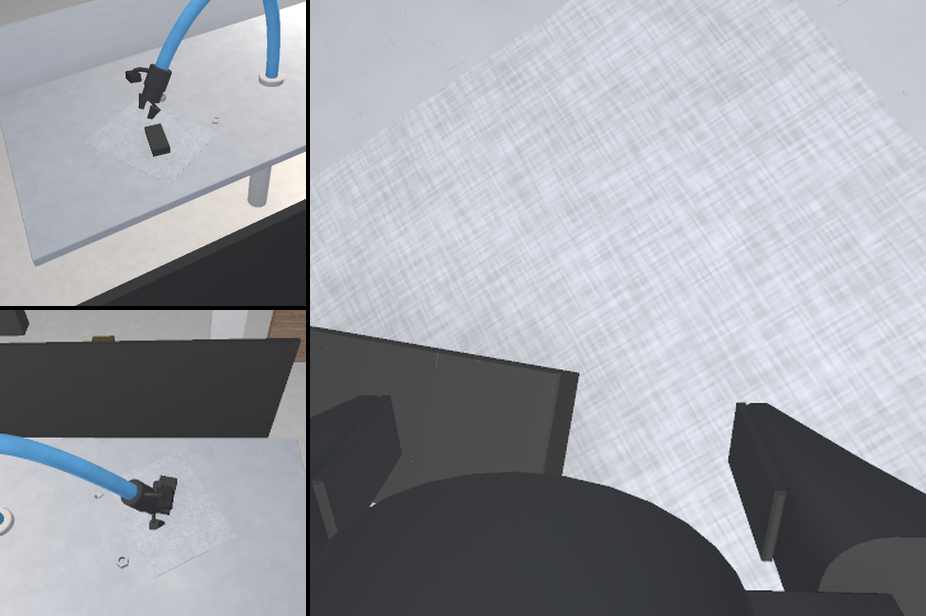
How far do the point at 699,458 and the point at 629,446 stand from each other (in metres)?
0.03

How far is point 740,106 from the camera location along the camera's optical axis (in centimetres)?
18.3

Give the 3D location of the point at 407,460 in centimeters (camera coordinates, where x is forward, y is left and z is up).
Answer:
(15.5, 7.2, -5.2)

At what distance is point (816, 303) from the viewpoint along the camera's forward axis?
168 mm

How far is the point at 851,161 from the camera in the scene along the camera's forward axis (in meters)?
0.17

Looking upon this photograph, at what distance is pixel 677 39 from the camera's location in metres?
0.19

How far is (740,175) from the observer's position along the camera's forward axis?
179mm

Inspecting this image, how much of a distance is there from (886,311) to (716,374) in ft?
0.20

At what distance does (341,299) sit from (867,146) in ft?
0.73

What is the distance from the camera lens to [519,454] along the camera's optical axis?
14.9 cm

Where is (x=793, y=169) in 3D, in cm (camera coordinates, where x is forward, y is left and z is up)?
(17.6, -6.6, 5.2)

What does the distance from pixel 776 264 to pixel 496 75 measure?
0.14m

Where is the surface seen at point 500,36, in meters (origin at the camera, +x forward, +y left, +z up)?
(0.206, 0.053, 0.122)

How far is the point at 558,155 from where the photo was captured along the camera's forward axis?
0.19m

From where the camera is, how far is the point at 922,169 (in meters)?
0.17

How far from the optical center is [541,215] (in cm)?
19.0
